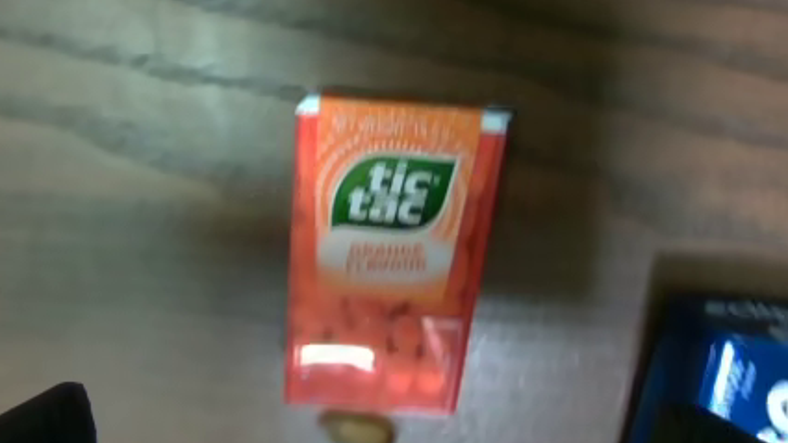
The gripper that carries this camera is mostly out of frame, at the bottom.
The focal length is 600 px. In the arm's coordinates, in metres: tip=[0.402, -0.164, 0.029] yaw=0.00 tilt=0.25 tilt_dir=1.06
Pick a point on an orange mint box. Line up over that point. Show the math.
Orange mint box: pixel (394, 249)
Spot straight below the gripper: (349, 344)
Offset right in the picture: about 0.009 m
Offset up in the picture: about 0.021 m
Picture right, in the arm's axes = (cos(yaw), sin(yaw)) = (cos(0.00), sin(0.00)) = (1.000, 0.000)
Picture up, in the arm's axes = (-sin(yaw), cos(yaw)) = (0.000, 1.000)
Move = offset right * picture right + offset up * picture up = 0.009 * (1.000, 0.000) + 0.021 * (0.000, 1.000) = (0.009, 0.021) m
Goal = tip + move = (0.402, -0.164) + (0.009, 0.021) = (0.411, -0.143) m
Length of the move = sqrt(0.009^2 + 0.021^2) = 0.023 m
Already lined up (within 0.02 m)? 0.023 >= 0.02, so no
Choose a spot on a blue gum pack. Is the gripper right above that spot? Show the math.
Blue gum pack: pixel (757, 380)
Spot straight below the gripper: (349, 344)
Offset right in the picture: about 0.078 m
Offset up in the picture: about -0.003 m
Picture right, in the arm's axes = (cos(yaw), sin(yaw)) = (cos(0.00), sin(0.00)) = (1.000, 0.000)
Picture up, in the arm's axes = (-sin(yaw), cos(yaw)) = (0.000, 1.000)
Move = offset right * picture right + offset up * picture up = 0.078 * (1.000, 0.000) + (-0.003) * (0.000, 1.000) = (0.078, -0.003) m
Goal = tip + move = (0.402, -0.164) + (0.078, -0.003) = (0.480, -0.167) m
Length of the move = sqrt(0.078^2 + (-0.003)^2) = 0.078 m
Lined up (within 0.02 m)? 0.078 >= 0.02, so no
